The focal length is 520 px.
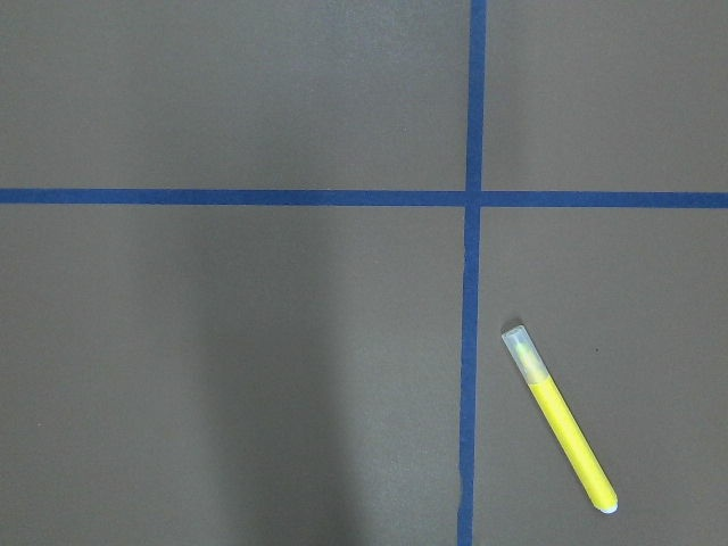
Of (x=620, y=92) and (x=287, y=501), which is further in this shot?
(x=287, y=501)

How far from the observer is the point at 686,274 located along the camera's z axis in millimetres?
337

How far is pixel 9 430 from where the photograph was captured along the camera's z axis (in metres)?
0.362

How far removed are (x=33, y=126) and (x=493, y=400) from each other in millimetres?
355

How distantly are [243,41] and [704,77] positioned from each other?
0.293 metres

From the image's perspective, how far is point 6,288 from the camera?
1.165 feet

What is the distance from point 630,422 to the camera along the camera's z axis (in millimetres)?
345

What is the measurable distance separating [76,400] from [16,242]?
0.376 feet

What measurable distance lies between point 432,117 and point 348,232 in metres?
0.091

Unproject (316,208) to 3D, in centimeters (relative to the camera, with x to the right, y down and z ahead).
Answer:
(-3.1, -4.1, 34.4)

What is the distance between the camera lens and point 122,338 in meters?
0.354

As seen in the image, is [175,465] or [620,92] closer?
[620,92]

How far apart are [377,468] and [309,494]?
1.95 inches

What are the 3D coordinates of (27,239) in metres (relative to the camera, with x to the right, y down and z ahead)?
(-0.226, -0.021, 0.352)

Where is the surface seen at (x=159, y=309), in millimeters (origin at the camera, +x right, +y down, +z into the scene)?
(-137, 26, 352)

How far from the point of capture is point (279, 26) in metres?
0.337

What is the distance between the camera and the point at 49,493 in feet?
1.192

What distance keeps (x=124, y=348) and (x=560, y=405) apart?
29.2 centimetres

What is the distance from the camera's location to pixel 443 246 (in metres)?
0.342

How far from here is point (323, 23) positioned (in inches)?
13.23
